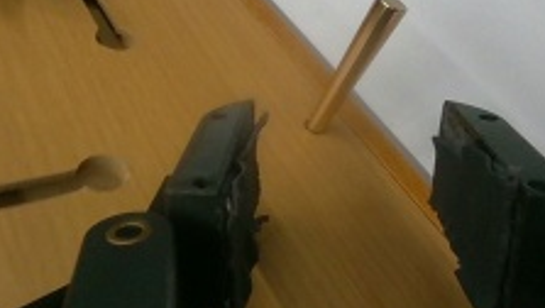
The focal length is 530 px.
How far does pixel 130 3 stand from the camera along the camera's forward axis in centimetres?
15.9

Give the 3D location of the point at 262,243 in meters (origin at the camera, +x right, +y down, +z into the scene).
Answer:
(-0.002, 0.019, 0.116)

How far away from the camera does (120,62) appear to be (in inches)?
5.44

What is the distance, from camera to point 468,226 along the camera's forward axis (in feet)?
0.271

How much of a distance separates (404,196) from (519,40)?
0.226 ft

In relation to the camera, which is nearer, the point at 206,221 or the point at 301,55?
the point at 206,221

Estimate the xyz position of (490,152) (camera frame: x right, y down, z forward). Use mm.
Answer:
(31, 0, 75)

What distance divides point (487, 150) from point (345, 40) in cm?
11.2

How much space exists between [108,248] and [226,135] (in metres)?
0.026

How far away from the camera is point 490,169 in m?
0.074

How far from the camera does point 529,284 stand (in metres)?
0.070

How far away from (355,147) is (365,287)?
4.4 cm

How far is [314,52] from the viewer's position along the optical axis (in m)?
0.180

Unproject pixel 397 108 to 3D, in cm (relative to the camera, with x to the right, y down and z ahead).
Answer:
(4.0, -1.4, 16.6)

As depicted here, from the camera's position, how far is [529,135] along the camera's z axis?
0.152 metres

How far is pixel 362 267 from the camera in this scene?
0.119m

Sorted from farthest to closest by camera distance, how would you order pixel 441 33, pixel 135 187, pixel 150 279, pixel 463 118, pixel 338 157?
pixel 441 33 > pixel 338 157 > pixel 135 187 > pixel 463 118 > pixel 150 279

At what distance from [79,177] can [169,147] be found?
0.069 ft

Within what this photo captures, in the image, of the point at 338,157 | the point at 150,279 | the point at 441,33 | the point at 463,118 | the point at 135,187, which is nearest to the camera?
the point at 150,279

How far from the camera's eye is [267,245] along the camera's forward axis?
11.6 cm

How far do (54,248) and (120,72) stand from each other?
5.4 centimetres

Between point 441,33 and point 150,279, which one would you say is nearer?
point 150,279
